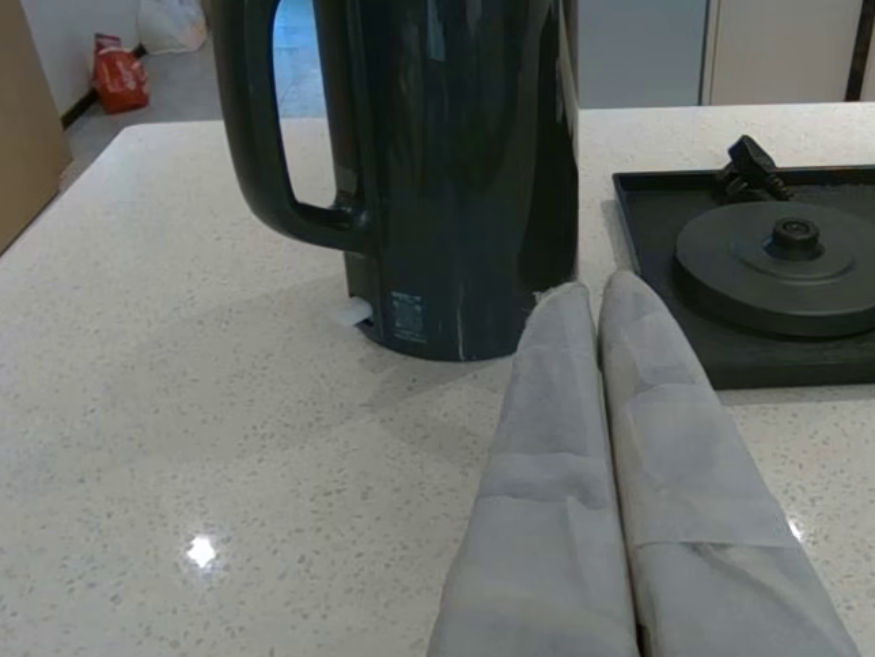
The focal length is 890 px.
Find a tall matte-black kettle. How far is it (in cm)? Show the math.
Pixel: (446, 106)
Edges: (222, 117), (576, 118)
Apparent size = √((576 - 222)² + (118 - 117)²) = 354 px
Real size ≈ 17.2 cm
Depth = focal length × real size / apparent size = 890 × 17.2 / 354 = 43.2 cm
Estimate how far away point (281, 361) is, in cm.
49.5
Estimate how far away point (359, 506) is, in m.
0.404
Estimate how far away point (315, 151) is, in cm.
74.1
